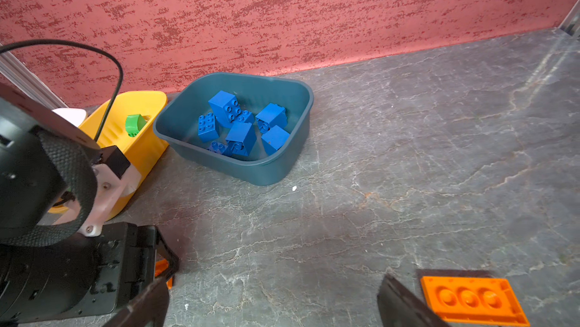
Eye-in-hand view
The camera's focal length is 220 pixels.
If you tore the picture into two strips with a vertical tear separating the orange lego at (x=472, y=300) from the blue brick at (x=241, y=138), which strip would the orange lego at (x=472, y=300) be on, the left or right strip? Answer: Right
To have a horizontal scan of the image reach the blue brick at (x=241, y=138) only after the orange lego at (x=472, y=300), should it begin at the right or left edge? Answer: Right
If the camera focused exactly on the blue brick at (x=241, y=138), would the orange lego at (x=472, y=300) be blurred because it lies in front of the focus or behind the focus? Answer: In front of the focus
